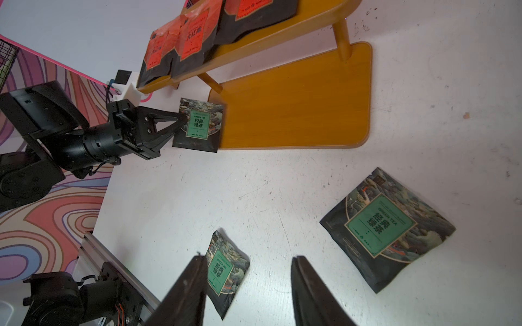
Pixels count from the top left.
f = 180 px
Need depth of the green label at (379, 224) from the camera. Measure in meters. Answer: About 0.186 m.
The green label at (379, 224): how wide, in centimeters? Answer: About 5.0 cm.
